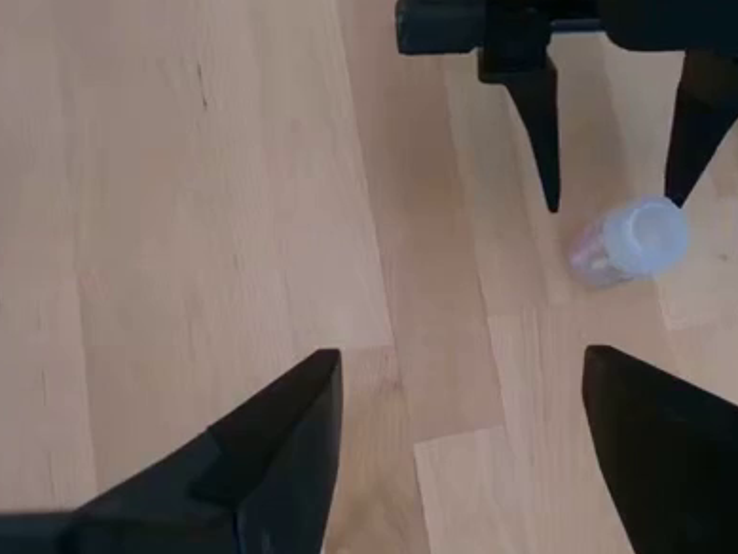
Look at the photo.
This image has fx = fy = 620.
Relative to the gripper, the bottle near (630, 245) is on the right.
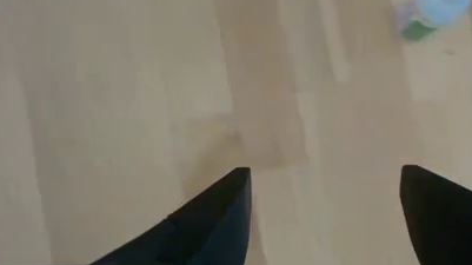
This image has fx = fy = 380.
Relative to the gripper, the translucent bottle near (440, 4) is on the right.
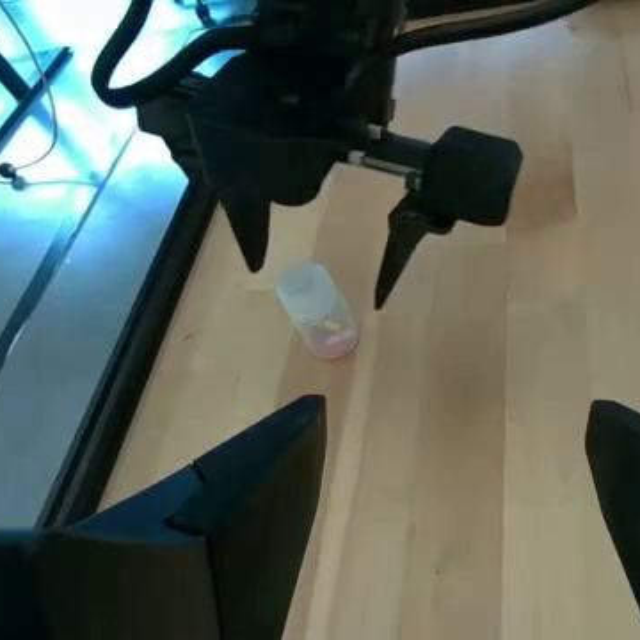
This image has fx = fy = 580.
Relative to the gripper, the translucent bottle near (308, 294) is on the left.
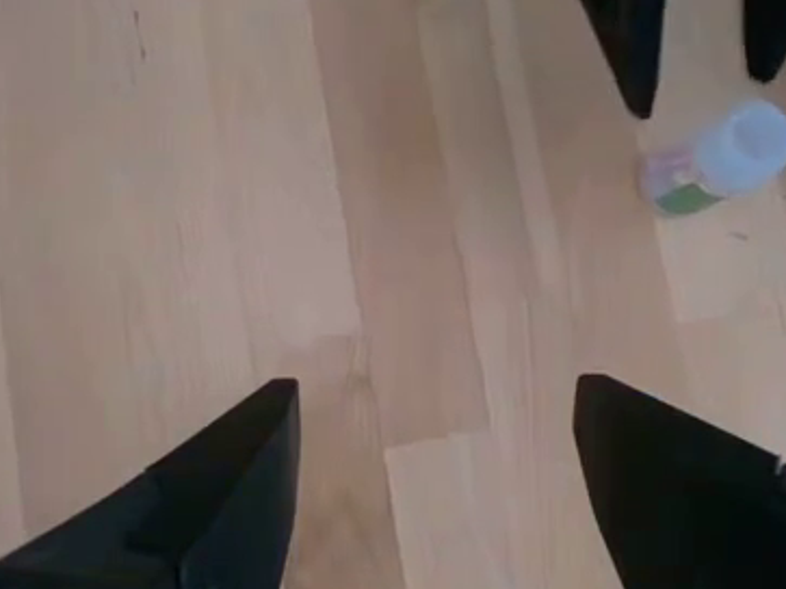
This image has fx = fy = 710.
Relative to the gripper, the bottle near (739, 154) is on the right.
